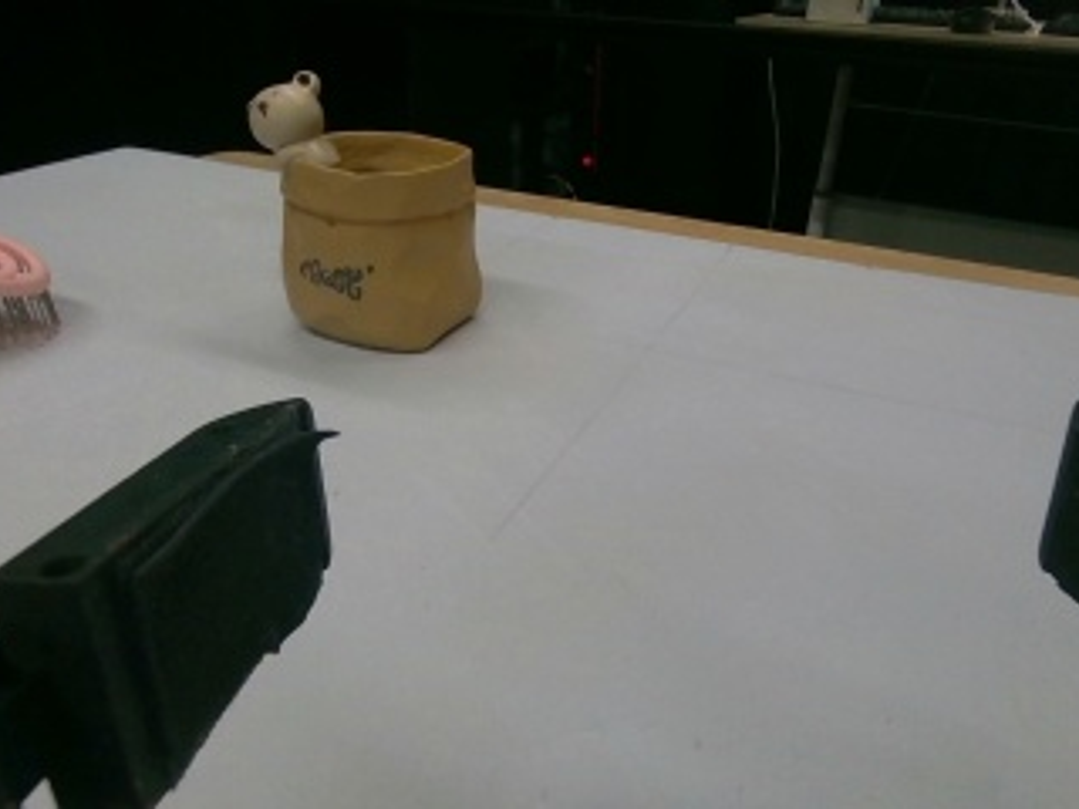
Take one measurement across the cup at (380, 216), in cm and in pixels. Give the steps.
Actual span: about 7.6 cm
Edges: (284, 223), (473, 210)
Span in pixels = sqrt((473 - 284)^2 + (223 - 210)^2) = 189 px
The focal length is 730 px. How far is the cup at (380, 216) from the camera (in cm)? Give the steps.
Depth = focal length * actual span / span in pixels = 730 * 7.6 / 189 = 29.4 cm
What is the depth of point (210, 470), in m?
0.069
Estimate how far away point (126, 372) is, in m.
0.293
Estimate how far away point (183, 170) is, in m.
0.543
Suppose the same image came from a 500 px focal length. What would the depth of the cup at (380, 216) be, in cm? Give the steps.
Depth = focal length * actual span / span in pixels = 500 * 7.6 / 189 = 20.1 cm
